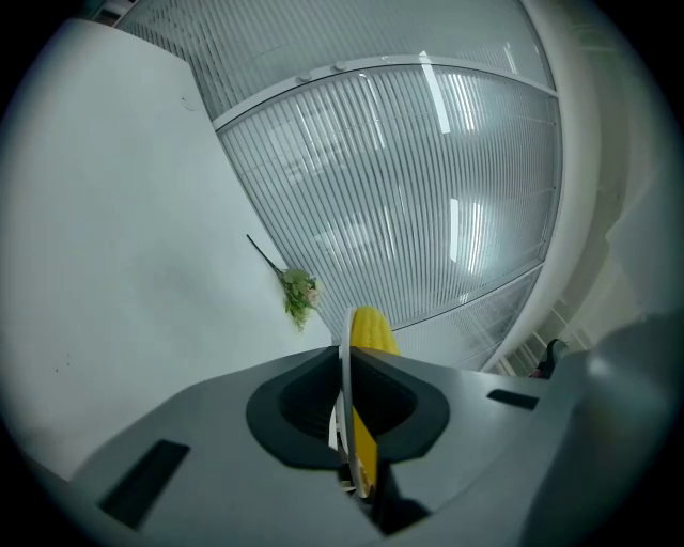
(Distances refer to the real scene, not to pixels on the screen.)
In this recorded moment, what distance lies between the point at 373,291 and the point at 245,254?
521 millimetres

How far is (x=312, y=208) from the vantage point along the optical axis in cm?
48.1

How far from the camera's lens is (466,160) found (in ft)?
1.33

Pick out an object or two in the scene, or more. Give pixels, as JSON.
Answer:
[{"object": "plate", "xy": [345, 397]}, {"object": "corn", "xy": [370, 329]}]

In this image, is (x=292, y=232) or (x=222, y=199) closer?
(x=222, y=199)

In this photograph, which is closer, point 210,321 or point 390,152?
point 210,321

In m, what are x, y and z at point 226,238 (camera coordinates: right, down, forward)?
(-0.248, -0.072, 0.296)

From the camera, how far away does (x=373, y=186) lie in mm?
455

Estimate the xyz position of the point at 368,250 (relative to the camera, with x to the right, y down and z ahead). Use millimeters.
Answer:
(93, -80, 581)

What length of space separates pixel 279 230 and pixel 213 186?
25.0 centimetres

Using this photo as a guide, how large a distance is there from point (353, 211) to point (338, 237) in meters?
0.10

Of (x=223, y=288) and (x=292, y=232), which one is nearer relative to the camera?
(x=223, y=288)

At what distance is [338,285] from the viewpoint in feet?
2.16

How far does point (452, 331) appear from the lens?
969 millimetres

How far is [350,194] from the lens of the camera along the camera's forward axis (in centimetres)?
47.0

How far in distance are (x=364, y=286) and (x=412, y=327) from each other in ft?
1.45

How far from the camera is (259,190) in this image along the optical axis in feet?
1.41

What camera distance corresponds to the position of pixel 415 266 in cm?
64.1
